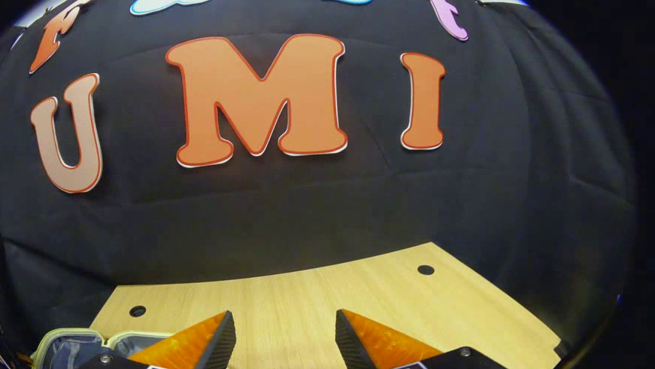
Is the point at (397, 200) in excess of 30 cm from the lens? yes
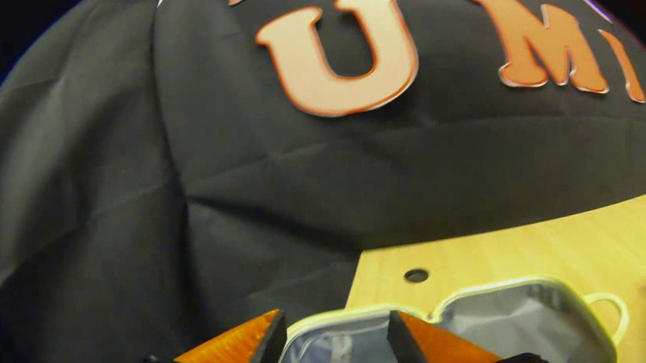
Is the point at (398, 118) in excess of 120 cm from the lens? no
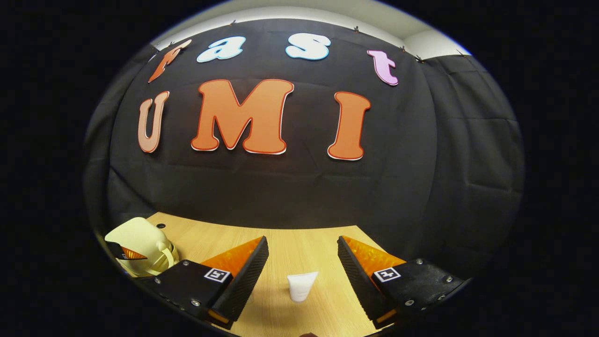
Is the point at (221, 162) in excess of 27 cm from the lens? yes
